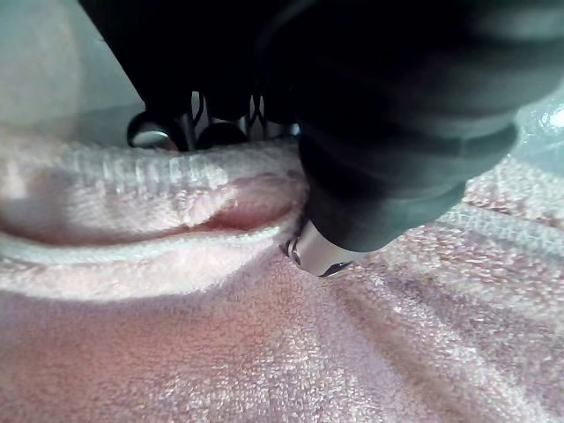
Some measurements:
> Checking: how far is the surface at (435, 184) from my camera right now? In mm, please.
73 millimeters
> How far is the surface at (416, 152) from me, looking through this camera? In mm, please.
62 millimeters
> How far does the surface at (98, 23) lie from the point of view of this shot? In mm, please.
74 millimeters
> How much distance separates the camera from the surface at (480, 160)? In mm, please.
65 millimeters
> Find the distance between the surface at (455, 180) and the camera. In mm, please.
74 millimeters
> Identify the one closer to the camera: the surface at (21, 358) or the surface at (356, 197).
the surface at (356, 197)
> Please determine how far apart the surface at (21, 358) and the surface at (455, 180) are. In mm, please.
177 millimeters
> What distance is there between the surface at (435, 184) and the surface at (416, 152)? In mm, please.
16 millimeters
